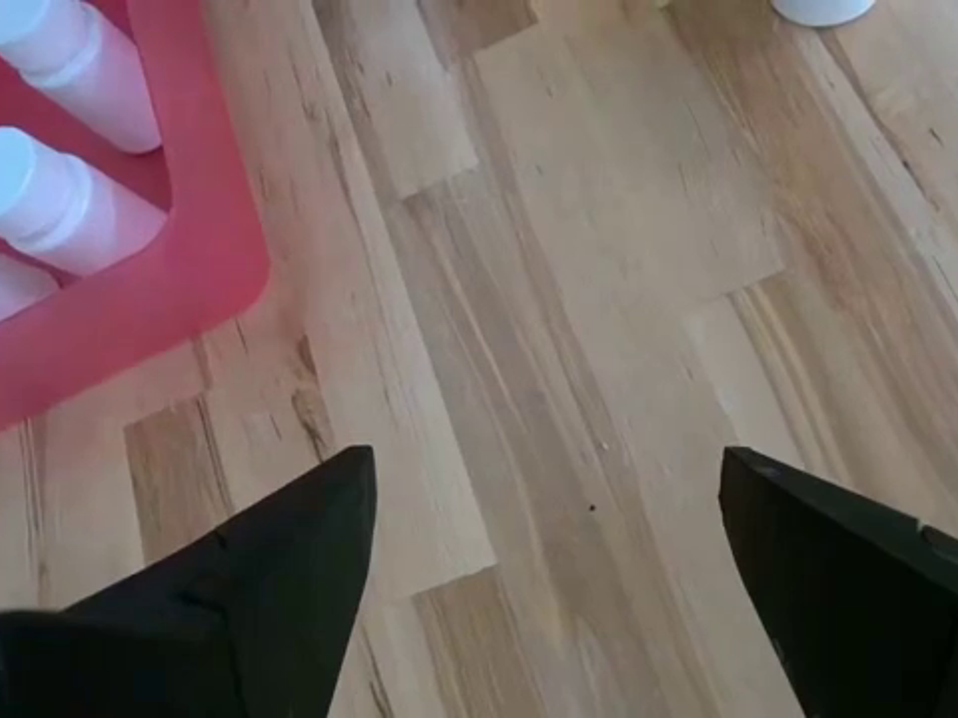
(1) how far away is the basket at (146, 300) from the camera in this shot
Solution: Approximately 23.1cm
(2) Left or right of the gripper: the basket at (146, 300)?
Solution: Left
